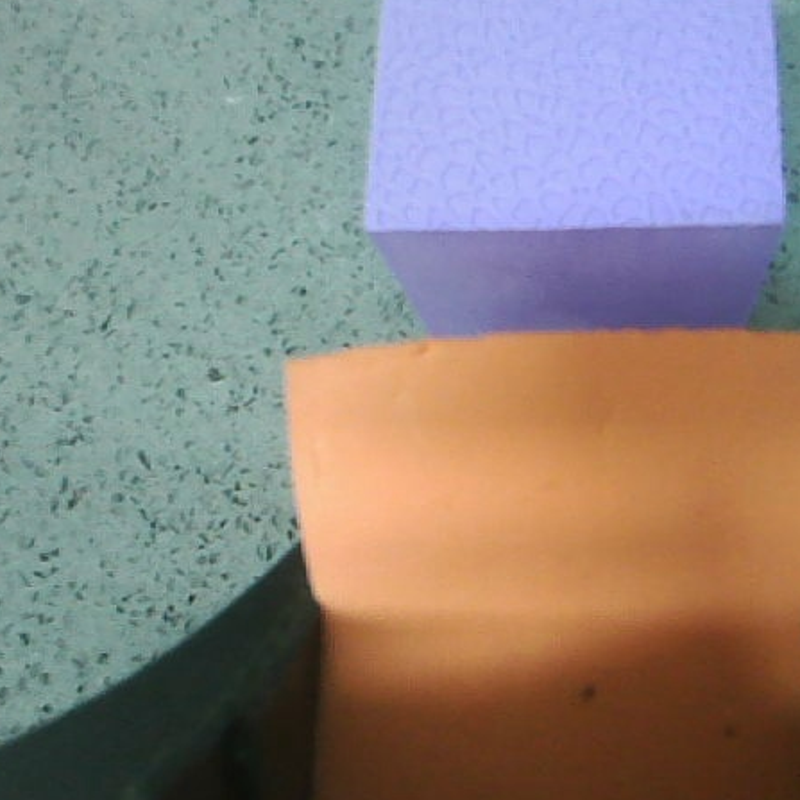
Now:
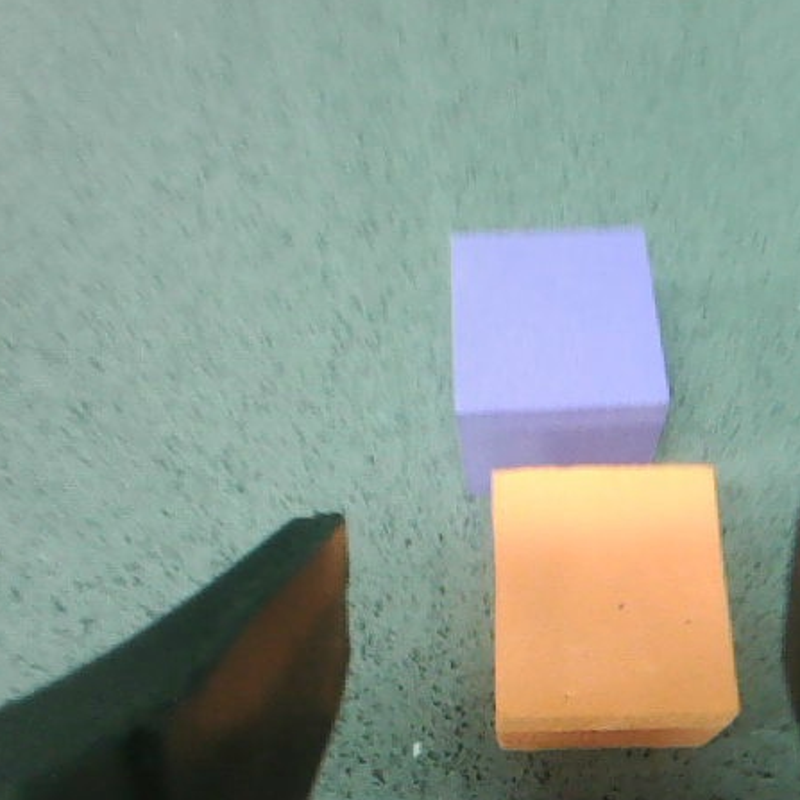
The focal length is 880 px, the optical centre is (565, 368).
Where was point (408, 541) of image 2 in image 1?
hidden
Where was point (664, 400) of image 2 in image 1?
[776, 214]
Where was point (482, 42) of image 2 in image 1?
out of view
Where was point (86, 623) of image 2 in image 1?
out of view
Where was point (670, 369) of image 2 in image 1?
[796, 160]
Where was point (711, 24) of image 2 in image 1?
out of view
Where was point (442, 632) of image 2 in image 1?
hidden
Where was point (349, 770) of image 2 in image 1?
hidden
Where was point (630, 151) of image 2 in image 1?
out of view
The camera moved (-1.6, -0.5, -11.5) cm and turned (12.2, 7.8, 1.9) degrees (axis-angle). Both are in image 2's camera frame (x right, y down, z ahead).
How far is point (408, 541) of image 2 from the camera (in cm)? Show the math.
Same point in image 1: hidden, so can't triangulate
Estimated depth ≈ 28.1 cm
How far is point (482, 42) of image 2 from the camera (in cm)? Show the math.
Same point in image 1: out of view, so can't triangulate
Estimated depth ≈ 39.7 cm
